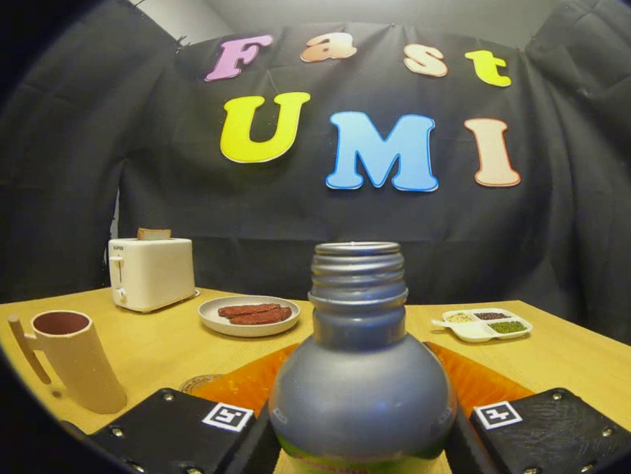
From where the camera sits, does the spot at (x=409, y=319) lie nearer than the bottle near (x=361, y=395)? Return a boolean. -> false
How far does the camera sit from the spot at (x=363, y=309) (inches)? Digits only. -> 3.1
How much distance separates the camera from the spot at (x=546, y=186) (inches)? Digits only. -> 24.5
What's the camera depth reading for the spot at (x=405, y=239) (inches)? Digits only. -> 28.4
